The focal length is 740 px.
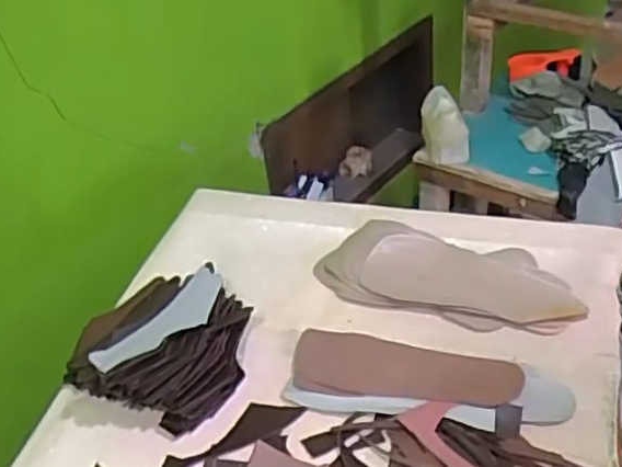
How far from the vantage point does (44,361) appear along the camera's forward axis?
4.093 ft

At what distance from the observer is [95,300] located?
1250mm

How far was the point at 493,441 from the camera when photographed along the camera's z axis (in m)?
0.728

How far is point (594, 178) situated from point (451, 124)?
24.7 centimetres

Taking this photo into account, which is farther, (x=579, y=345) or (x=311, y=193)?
(x=311, y=193)

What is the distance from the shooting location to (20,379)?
4.052 ft

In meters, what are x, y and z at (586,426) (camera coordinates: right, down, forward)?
(0.276, 0.194, 0.734)

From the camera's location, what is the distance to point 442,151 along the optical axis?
4.195 ft

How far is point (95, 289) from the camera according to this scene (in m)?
1.244

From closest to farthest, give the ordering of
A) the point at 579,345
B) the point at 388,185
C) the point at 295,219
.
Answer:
the point at 579,345, the point at 295,219, the point at 388,185

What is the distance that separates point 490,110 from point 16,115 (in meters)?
0.842

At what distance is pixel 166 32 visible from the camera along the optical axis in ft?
5.710

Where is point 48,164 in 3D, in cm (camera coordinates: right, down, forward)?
(-38.9, -10.2, 111.9)

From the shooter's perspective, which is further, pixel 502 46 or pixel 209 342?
pixel 502 46

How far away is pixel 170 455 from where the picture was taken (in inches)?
30.01

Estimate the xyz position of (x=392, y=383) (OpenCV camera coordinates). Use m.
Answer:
(0.087, 0.159, 0.788)

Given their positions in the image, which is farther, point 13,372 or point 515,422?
point 13,372

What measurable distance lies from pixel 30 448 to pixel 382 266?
1.427 feet

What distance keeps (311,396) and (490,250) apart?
0.997 ft

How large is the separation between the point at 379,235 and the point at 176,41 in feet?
3.377

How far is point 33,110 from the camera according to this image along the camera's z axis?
3.495 ft

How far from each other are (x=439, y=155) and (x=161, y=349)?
0.702 m

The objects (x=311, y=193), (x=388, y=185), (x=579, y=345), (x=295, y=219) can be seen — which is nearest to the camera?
(x=579, y=345)
